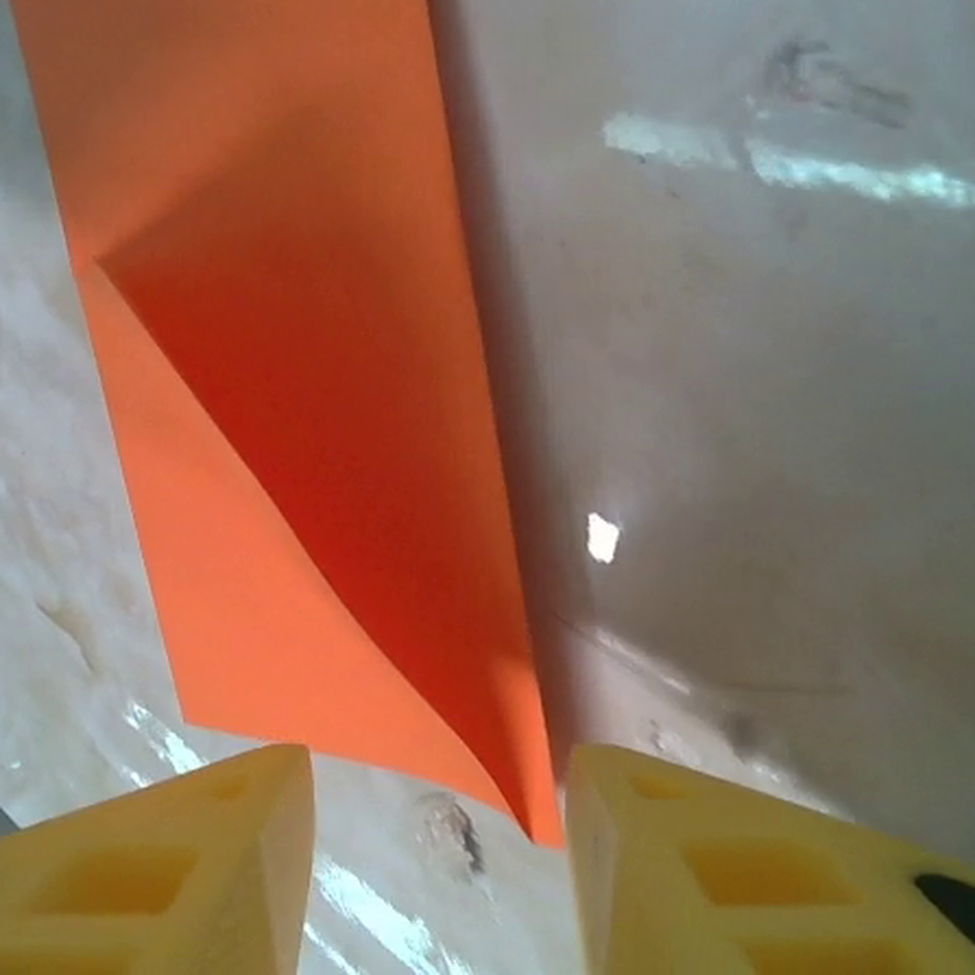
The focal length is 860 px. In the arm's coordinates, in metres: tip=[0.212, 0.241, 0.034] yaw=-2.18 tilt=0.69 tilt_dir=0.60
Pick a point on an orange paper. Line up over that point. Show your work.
Orange paper: pixel (234, 81)
Spot straight below the gripper: (557, 696)
Offset right in the image ~ -0.052 m
Offset up in the image ~ 0.081 m
Image right, in the arm's axes = (cos(yaw), sin(yaw)) = (cos(-2.18), sin(-2.18)) = (-0.572, -0.820)
Image up, in the arm's axes = (-sin(yaw), cos(yaw)) = (0.820, -0.572)
Move = offset right * image right + offset up * image up = -0.052 * (-0.572, -0.820) + 0.081 * (0.820, -0.572) = (0.096, -0.004) m
Target = tip + move = (0.212, 0.241) + (0.096, -0.004) = (0.308, 0.237) m
Length of the move = sqrt(0.096**2 + (-0.004)**2) = 0.096 m
Already lined up (within 0.02 m)? 0.096 >= 0.02, so no
